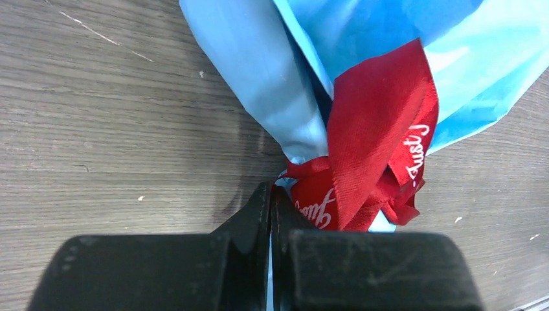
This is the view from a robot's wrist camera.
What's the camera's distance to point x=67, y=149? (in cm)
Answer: 12.7 cm from the camera.
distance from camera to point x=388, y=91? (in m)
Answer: Close to 0.078 m.
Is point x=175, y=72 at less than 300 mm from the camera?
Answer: yes
